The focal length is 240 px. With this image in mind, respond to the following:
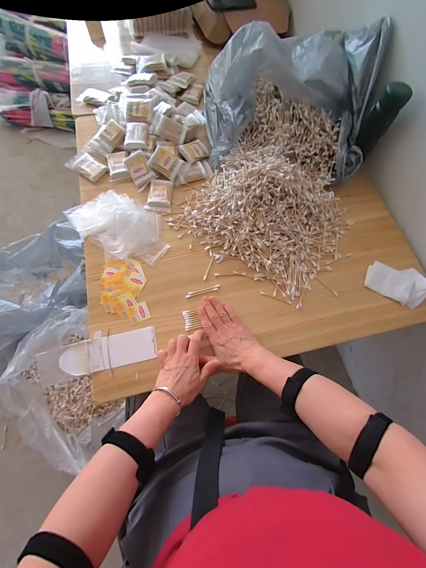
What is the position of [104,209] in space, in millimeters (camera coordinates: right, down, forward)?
(-244, -168, 536)

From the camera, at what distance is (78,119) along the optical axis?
0.666 meters

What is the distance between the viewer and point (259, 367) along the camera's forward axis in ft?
1.309

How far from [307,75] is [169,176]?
0.376m

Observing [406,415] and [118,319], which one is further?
[406,415]

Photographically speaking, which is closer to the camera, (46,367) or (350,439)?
(350,439)

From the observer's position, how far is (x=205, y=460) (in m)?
0.330

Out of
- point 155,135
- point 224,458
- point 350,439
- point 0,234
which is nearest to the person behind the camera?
point 350,439

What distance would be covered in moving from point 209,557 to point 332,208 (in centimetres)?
63.3

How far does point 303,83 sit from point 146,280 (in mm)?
550

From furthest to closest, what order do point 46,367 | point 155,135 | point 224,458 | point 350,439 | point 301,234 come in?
point 155,135 > point 301,234 > point 46,367 > point 224,458 > point 350,439

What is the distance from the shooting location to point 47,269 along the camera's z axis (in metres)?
0.984

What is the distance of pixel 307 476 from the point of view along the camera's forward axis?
1.031 feet

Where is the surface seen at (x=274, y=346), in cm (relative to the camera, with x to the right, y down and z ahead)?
(12.3, 12.6, 48.3)

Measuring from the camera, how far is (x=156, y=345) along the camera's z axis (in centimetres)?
47.0

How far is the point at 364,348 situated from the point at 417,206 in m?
0.436

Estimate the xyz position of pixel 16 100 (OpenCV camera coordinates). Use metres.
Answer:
(-0.982, -0.915, 1.194)

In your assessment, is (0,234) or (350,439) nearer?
(350,439)

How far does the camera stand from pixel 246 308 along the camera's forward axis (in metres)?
0.500

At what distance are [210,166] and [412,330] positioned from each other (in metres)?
0.642

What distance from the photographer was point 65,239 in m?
0.877

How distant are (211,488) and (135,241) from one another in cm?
45.2

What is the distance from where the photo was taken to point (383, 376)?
69.1 cm
